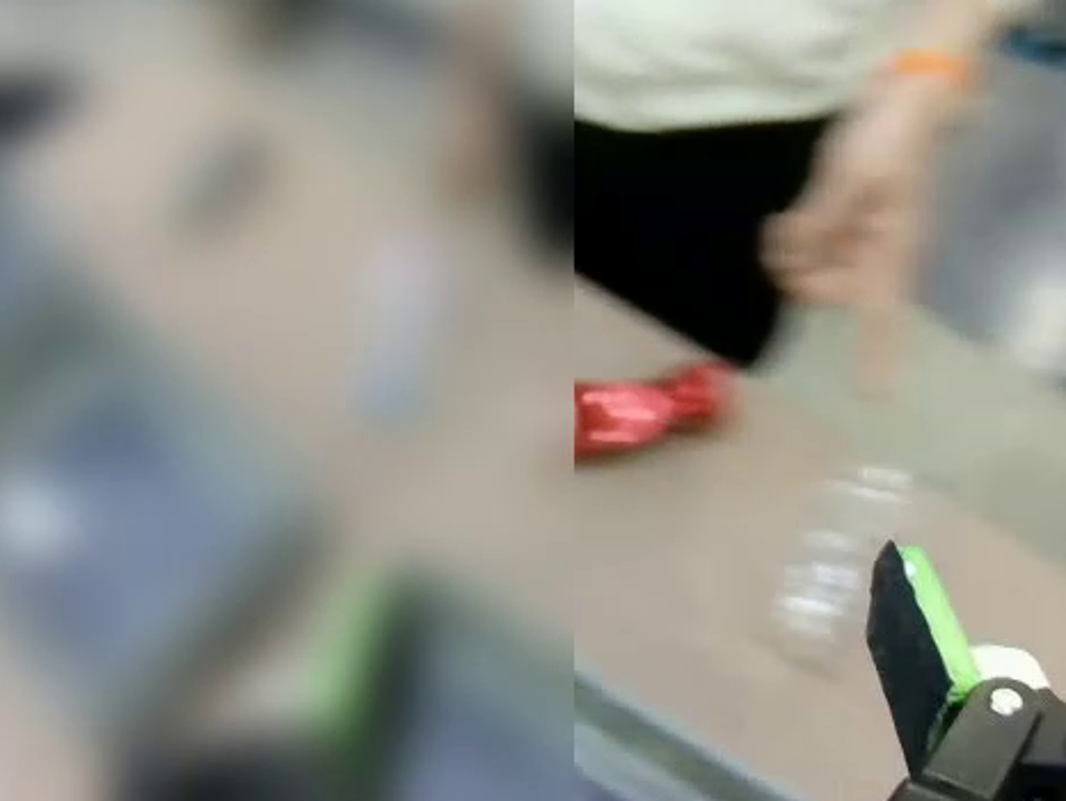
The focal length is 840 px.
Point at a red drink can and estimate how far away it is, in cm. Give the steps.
Pixel: (648, 413)
Endpoints: (575, 423), (729, 397)
Size in pixels = sqrt((729 - 575)^2 + (423 - 397)^2) = 156 px
Physical size ≈ 10.4 cm
Depth = focal length * physical size / size in pixels = 840 * 10.4 / 156 = 56.0 cm
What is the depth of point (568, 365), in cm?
62.4
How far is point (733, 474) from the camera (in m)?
0.569
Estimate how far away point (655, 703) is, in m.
0.469
